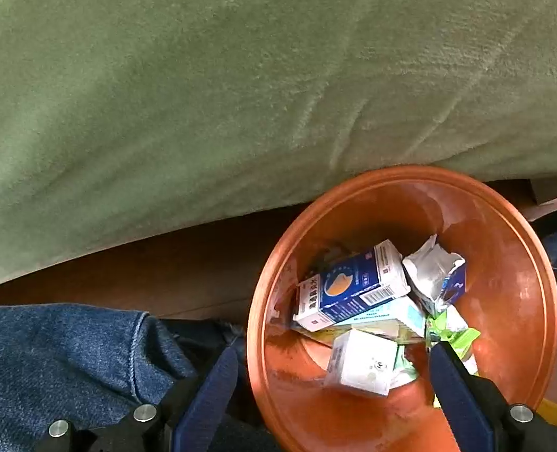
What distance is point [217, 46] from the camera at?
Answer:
0.083 m
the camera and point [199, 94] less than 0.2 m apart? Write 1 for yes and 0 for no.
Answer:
1
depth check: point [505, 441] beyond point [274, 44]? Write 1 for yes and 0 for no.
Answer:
0
